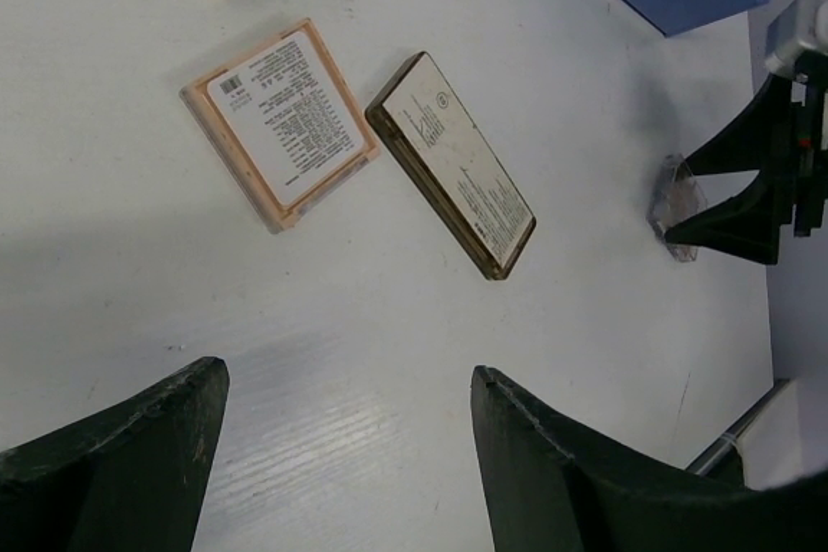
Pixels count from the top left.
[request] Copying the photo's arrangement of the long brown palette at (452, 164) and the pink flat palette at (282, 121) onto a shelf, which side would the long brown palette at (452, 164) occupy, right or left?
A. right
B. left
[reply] A
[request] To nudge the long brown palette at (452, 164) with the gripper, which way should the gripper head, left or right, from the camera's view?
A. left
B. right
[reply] B
